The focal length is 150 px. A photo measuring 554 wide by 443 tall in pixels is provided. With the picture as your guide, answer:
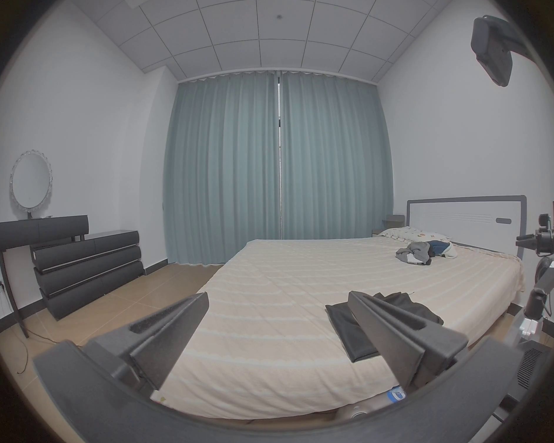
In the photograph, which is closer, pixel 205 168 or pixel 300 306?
pixel 300 306

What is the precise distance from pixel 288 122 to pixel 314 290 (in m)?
2.02

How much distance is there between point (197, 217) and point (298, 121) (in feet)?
6.09

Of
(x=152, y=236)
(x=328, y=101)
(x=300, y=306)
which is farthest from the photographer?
(x=328, y=101)

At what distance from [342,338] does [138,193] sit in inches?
85.66

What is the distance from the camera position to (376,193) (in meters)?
1.92

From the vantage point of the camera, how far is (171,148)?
1.80m

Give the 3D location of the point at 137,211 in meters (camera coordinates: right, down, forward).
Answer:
(-1.634, -0.117, 1.392)

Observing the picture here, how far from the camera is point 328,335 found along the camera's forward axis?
1.062 feet

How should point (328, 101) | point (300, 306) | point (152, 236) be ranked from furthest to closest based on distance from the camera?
point (328, 101) → point (152, 236) → point (300, 306)

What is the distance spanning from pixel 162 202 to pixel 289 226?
179.3cm

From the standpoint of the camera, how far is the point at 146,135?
1374 millimetres

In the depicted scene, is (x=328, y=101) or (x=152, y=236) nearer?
(x=152, y=236)

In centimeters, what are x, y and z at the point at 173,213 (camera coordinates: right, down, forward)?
(-143.2, -11.5, 186.6)

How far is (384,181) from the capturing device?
190.7 cm

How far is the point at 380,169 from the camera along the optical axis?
1888mm

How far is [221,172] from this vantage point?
6.063 ft

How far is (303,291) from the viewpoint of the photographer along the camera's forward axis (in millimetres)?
563

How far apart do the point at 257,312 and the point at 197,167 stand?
200.3 cm

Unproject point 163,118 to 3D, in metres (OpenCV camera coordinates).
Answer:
(-1.631, -1.478, 1.602)

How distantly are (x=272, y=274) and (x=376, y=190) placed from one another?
198.7cm

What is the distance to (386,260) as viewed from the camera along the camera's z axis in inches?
32.58

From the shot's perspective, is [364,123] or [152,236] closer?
[152,236]
